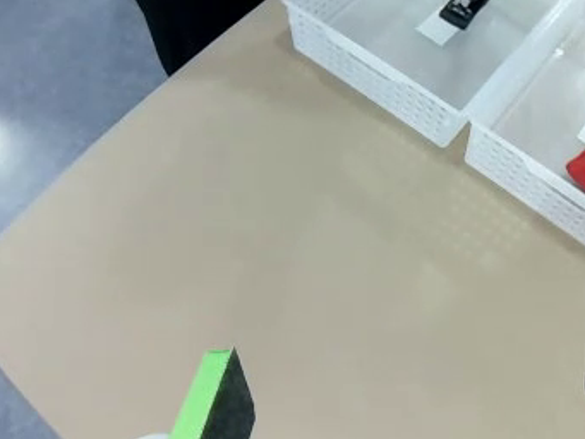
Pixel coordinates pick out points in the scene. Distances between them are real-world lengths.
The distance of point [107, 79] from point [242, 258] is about 139.4cm.
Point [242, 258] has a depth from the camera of 53.8cm.
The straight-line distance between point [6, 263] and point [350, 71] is 37.3cm.
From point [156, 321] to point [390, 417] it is 20.7cm.
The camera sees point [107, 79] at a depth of 175.9cm.
